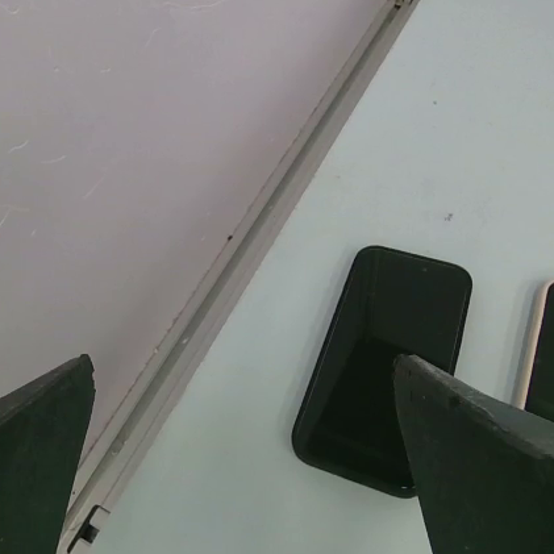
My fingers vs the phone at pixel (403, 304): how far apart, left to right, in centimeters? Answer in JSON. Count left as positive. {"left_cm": -9.7}
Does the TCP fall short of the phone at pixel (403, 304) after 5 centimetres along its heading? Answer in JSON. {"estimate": true}
